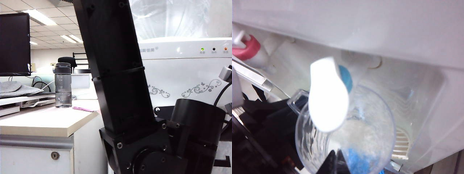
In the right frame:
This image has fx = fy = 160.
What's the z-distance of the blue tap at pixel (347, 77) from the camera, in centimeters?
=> Approx. 11.1 cm
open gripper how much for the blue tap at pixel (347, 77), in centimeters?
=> Approx. 2.0 cm
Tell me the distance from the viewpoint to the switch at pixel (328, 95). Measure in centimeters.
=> Approx. 7.9 cm
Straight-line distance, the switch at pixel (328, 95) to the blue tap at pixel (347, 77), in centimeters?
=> Approx. 3.5 cm
